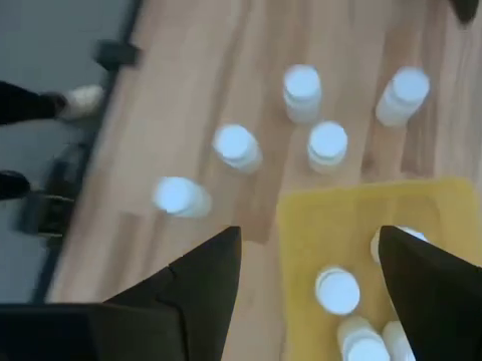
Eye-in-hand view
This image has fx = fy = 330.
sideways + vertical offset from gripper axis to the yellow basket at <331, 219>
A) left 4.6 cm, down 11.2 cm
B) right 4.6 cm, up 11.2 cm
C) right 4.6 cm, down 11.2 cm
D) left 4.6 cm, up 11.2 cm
C) right 4.6 cm, down 11.2 cm
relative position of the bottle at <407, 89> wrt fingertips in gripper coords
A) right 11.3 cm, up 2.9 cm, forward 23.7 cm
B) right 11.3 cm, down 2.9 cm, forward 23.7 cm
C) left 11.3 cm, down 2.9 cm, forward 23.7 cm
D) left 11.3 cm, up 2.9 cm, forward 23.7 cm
A) right 11.3 cm, up 2.9 cm, forward 23.7 cm
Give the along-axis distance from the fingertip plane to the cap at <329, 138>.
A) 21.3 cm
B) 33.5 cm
A) 21.3 cm
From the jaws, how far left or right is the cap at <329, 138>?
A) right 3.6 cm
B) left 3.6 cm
A) right 3.6 cm
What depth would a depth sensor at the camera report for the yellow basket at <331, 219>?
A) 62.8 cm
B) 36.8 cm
B) 36.8 cm
